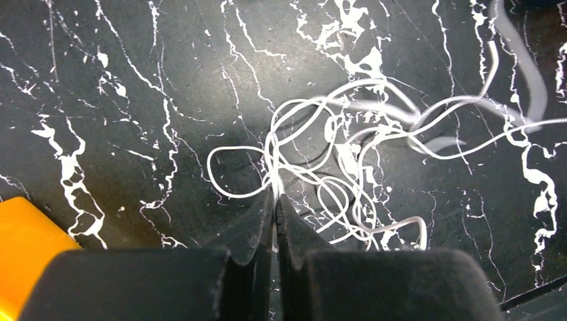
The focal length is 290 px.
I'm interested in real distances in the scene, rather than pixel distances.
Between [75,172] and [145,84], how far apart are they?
0.254ft

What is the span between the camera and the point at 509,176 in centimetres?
23.7

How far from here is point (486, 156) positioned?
232 millimetres

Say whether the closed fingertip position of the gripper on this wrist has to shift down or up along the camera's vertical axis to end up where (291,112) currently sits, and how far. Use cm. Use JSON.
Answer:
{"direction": "up", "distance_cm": 5.4}

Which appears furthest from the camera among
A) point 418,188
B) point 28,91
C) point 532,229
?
point 532,229

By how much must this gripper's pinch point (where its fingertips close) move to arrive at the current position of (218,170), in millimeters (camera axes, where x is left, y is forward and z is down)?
(40, 58, -13)

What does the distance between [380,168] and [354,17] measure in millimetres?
111

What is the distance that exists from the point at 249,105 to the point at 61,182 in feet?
0.457

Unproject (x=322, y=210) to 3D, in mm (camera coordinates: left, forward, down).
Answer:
(-34, 223, 37)

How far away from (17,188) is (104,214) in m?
0.058

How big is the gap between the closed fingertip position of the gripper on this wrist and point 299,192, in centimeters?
7.1

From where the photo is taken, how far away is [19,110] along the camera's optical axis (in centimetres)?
18.6

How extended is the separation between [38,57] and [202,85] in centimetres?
10.4

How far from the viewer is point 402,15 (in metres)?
0.204

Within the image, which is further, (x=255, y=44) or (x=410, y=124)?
(x=410, y=124)

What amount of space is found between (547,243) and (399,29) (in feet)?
0.757

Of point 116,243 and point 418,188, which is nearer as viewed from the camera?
point 116,243

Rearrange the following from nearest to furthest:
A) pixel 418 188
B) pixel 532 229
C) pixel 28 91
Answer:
1. pixel 28 91
2. pixel 418 188
3. pixel 532 229

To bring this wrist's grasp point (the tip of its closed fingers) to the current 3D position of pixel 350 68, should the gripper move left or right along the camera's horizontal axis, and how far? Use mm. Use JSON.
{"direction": "right", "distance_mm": 54}

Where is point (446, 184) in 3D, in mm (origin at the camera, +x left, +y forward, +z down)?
(-136, 232, 17)

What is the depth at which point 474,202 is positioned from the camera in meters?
0.237

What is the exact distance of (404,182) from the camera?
0.227 meters

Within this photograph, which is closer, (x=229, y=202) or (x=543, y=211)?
(x=229, y=202)

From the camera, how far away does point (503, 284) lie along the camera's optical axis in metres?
0.256

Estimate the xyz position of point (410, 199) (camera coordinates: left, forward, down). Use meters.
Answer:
(-0.105, 0.230, 0.029)

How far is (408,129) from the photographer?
0.720 ft

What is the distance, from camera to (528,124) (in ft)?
0.758
